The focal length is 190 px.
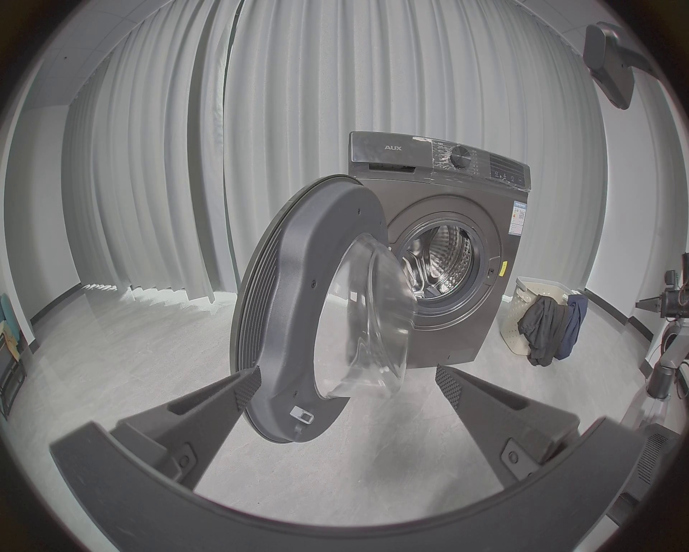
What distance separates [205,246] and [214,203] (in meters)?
0.30

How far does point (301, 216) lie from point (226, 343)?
0.98m

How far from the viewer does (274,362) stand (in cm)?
15.7

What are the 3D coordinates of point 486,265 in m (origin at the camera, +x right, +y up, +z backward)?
(0.476, 0.033, -0.534)

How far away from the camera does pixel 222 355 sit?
2.532 ft

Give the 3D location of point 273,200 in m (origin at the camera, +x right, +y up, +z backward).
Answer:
(-0.402, 0.428, -0.984)

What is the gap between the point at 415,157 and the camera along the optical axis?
1.346 feet

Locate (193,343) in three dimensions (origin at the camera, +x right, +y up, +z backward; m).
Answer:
(-0.826, -0.370, -0.819)

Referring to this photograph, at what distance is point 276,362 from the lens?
0.515 ft

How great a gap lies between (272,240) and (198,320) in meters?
1.26

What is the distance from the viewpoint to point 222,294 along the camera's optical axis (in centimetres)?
128.9

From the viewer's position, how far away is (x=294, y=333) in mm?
163

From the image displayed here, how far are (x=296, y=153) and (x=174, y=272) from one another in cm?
124.7

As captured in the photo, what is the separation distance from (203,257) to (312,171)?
2.971 ft

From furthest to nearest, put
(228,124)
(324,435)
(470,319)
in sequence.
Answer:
(228,124), (470,319), (324,435)

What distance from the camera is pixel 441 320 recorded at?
2.019 ft

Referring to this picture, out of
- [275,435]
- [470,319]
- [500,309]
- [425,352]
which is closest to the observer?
[275,435]

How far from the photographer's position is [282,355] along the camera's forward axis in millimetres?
157

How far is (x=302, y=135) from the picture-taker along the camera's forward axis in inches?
32.51

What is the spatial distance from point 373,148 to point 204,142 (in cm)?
109.3

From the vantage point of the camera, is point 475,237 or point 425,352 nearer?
point 475,237

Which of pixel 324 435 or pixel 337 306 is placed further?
pixel 324 435

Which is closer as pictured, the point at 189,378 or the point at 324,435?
the point at 324,435
